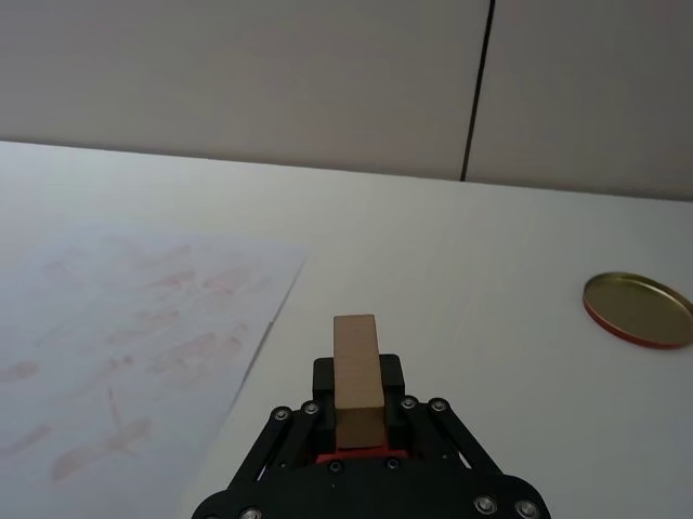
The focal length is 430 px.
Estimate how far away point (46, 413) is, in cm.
21.7
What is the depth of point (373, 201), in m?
0.383
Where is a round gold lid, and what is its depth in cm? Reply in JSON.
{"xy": [637, 307], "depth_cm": 27.1}
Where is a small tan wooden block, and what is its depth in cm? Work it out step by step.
Pixel: (358, 373)
Opposite edges: (356, 314), (361, 447)
Span in pixels = sqrt((361 - 356)**2 + (447 - 314)**2) = 133 px
Actual span ~ 5.1 cm
Depth = focal length * actual span / span in pixels = 430 * 5.1 / 133 = 16.5 cm
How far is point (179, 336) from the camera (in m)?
0.258
